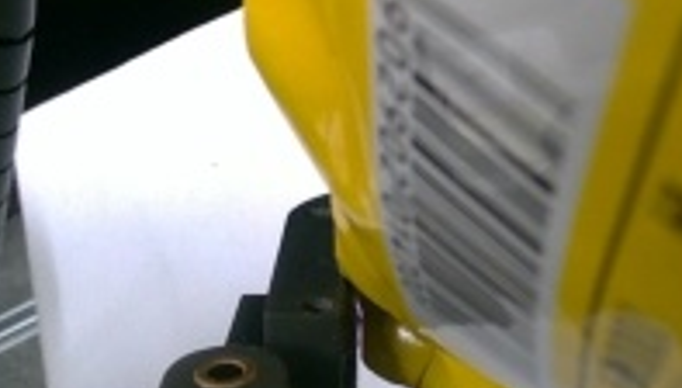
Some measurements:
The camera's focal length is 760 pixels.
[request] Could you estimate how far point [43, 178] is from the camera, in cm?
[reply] Estimated at 35 cm.
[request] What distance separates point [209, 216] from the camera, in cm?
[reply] It's about 30 cm away.
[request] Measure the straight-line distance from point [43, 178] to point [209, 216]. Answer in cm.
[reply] About 10 cm.
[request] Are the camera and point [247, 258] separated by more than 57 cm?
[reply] No.
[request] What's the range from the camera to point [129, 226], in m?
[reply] Its depth is about 0.31 m.
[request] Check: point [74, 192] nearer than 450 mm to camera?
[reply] Yes.
